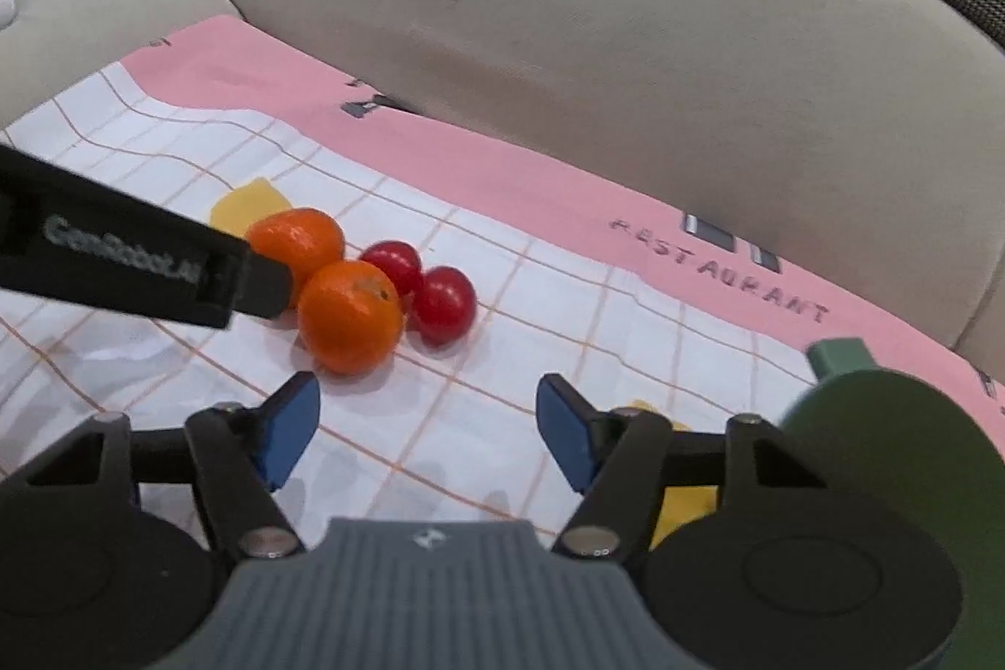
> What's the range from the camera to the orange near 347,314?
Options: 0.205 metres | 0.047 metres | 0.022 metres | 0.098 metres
0.205 metres
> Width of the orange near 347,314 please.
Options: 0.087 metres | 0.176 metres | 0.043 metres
0.043 metres
